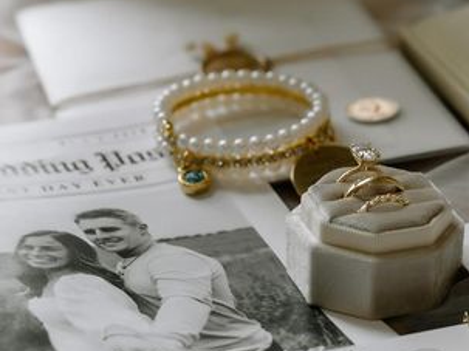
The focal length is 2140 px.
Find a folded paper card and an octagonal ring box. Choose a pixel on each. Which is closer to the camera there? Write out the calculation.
Folded paper card: at (263, 25), depth: about 88.3 cm
Octagonal ring box: at (373, 248), depth: about 66.2 cm
Compare the depths: 66.2 < 88.3
Closer to the camera: octagonal ring box
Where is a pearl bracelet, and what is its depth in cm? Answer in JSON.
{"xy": [248, 104], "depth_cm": 80.9}
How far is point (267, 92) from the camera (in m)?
0.803
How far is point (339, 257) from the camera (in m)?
0.666
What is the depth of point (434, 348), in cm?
66.3
